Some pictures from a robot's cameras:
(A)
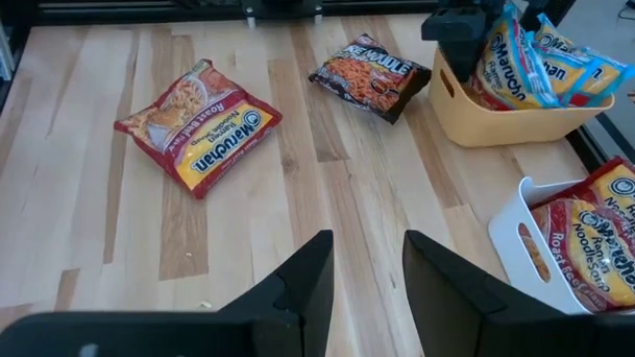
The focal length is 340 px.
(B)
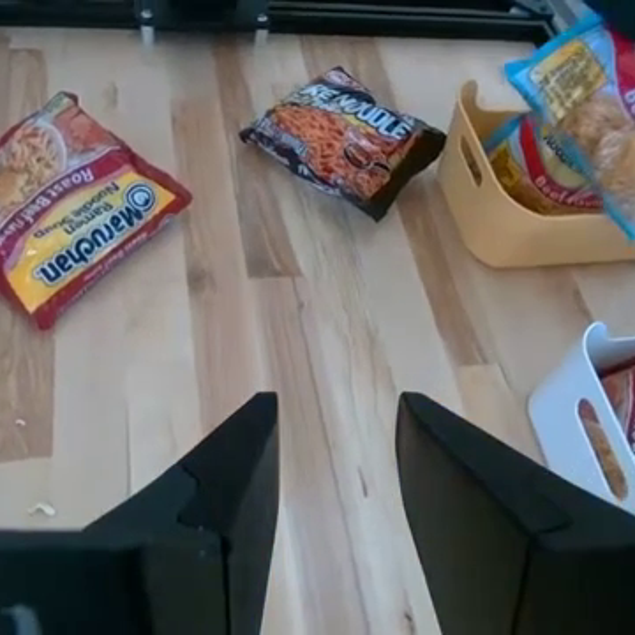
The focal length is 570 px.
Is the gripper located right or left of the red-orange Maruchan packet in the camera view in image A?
right
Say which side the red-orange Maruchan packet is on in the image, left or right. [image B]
left
